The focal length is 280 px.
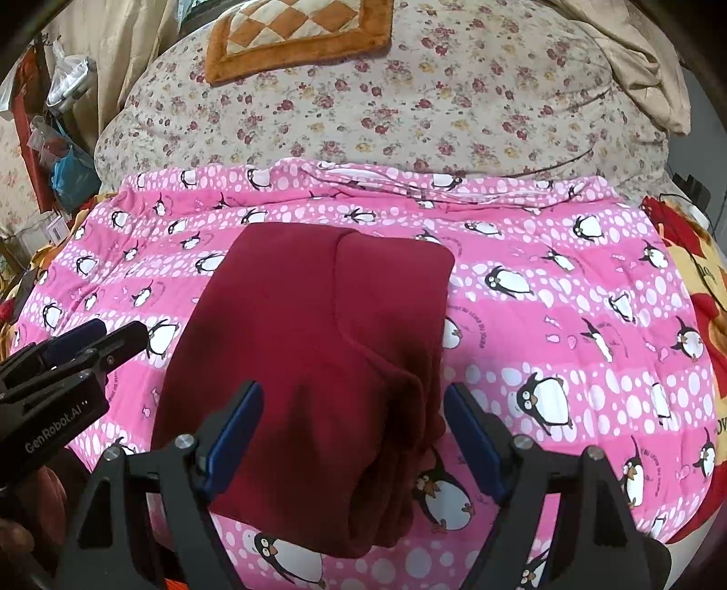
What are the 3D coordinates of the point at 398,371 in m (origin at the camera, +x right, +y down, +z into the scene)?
(0.023, 0.030, 0.130)

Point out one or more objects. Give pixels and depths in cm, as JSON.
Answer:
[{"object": "dark red folded garment", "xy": [314, 376], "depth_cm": 14.8}]

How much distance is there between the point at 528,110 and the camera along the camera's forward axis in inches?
13.62

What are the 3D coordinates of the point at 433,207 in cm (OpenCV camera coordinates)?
(13.2, -16.4, 41.1)

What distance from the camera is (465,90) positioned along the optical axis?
0.362 metres

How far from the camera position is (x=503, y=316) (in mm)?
233

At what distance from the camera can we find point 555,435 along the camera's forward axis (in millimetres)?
153

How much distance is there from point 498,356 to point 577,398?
0.083 meters

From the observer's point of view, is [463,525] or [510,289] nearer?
[463,525]

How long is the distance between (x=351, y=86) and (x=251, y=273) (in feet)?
1.451

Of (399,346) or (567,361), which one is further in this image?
(567,361)

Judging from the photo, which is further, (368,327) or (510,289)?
(510,289)

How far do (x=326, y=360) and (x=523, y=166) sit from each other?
463 millimetres

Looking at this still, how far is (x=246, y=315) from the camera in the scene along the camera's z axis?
0.191 meters

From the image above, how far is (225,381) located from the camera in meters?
0.166

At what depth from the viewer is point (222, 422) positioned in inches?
3.14

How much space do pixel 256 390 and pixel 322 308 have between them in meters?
0.082

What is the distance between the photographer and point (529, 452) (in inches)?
2.42
